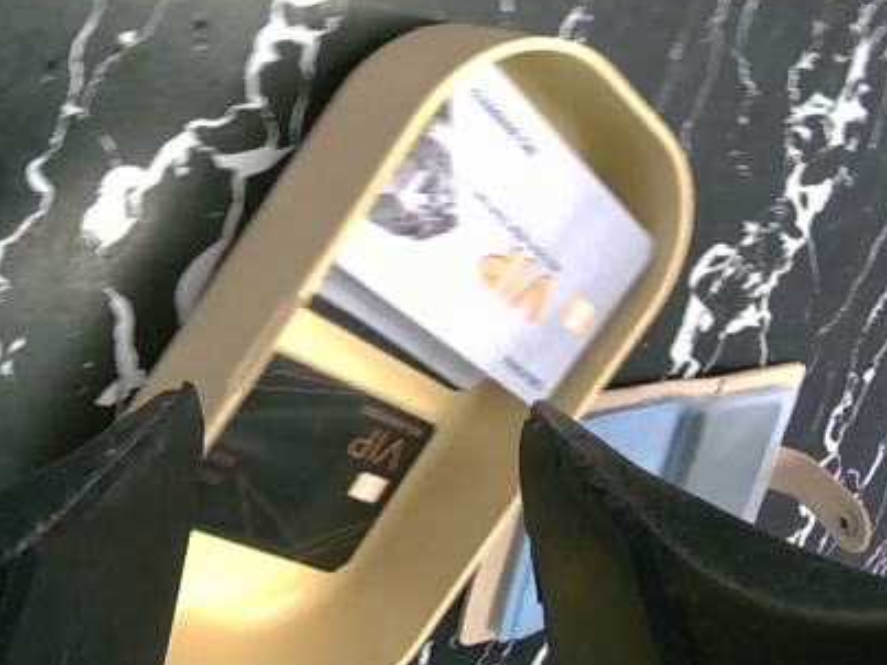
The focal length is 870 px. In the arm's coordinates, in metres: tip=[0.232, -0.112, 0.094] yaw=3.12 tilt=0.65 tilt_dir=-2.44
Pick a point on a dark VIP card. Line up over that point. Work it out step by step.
Dark VIP card: pixel (311, 456)
Where the gripper would land: (254, 304)
Gap right in the image ≈ 0.024 m
Gap up in the image ≈ -0.065 m
Image right, in the arm's axes = (cos(yaw), sin(yaw)) = (cos(3.12), sin(3.12)) = (-1.000, 0.022)
Image up, in the arm's axes = (-sin(yaw), cos(yaw)) = (-0.022, -1.000)
Move = gap right × image right + gap up × image up = 0.024 × (-1.000, 0.022) + (-0.065) × (-0.022, -1.000) = (-0.023, 0.066) m
Target = tip + move = (0.232, -0.112) + (-0.023, 0.066) = (0.209, -0.046) m
Length of the move = √((-0.023)² + 0.066²) = 0.070 m
Lined up before the move (within 0.02 m)? 0.070 ≥ 0.02, so no
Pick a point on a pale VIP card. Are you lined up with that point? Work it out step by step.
Pale VIP card: pixel (498, 245)
Where the gripper would land: (254, 304)
Gap right in the image ≈ 0.063 m
Gap up in the image ≈ 0.001 m
Image right, in the arm's axes = (cos(yaw), sin(yaw)) = (cos(3.12), sin(3.12)) = (-1.000, 0.022)
Image up, in the arm's axes = (-sin(yaw), cos(yaw)) = (-0.022, -1.000)
Move = gap right × image right + gap up × image up = 0.063 × (-1.000, 0.022) + 0.001 × (-0.022, -1.000) = (-0.063, 0.000) m
Target = tip + move = (0.232, -0.112) + (-0.063, 0.000) = (0.169, -0.112) m
Length of the move = √((-0.063)² + 0.000²) = 0.063 m
Lined up (within 0.02 m)? 0.063 ≥ 0.02, so no
